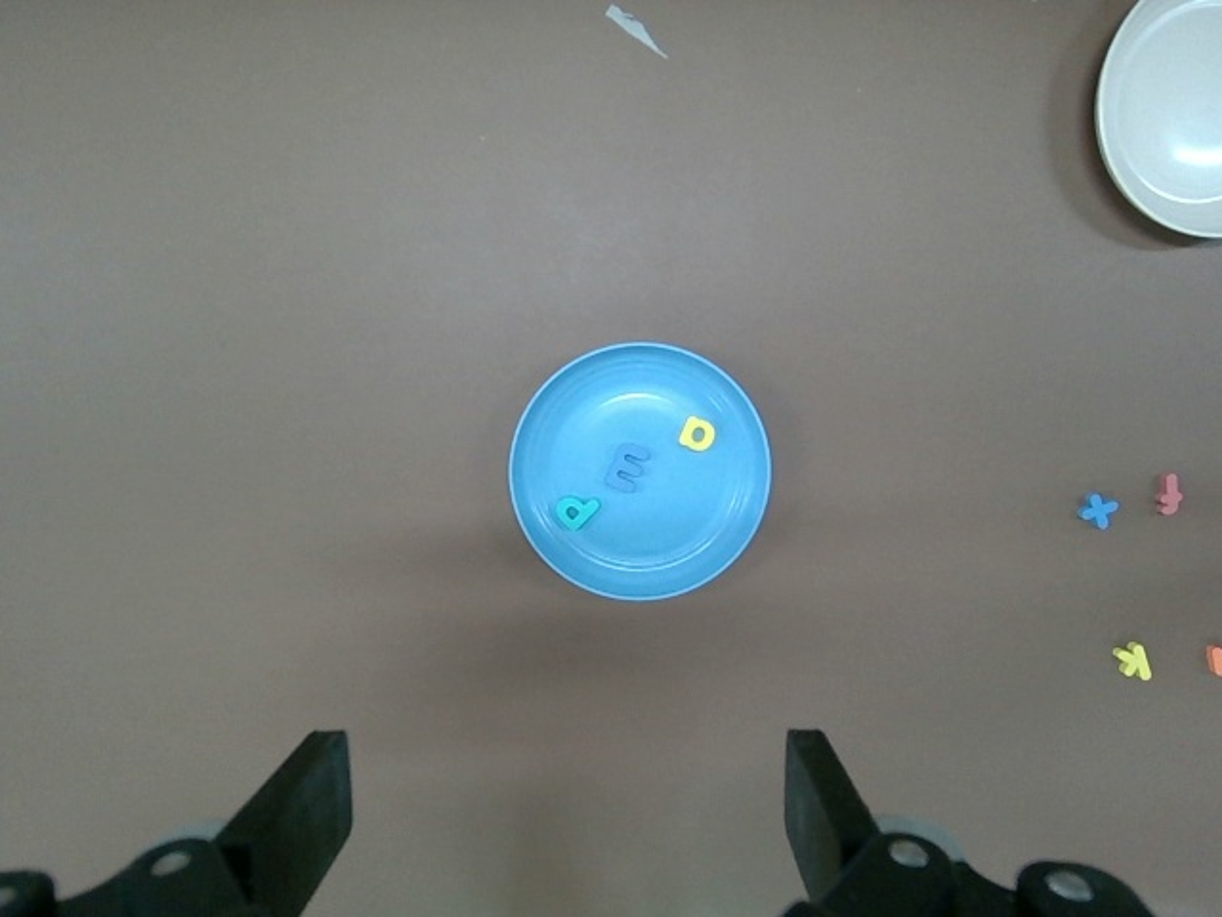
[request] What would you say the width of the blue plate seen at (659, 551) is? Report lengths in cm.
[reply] 19.6 cm
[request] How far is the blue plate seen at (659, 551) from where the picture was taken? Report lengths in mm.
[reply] 584 mm
